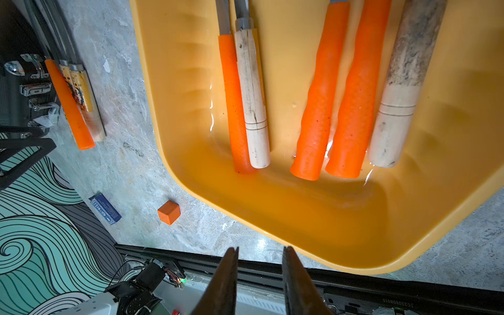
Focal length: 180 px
Query: The yellow tray at pixel (327, 232) is on the left or the right of the end effector?
Result: right
Query: Robot self-check: advance 0.026 metres in gripper direction; still short of the yellow tray at pixel (327, 232)?
Result: yes
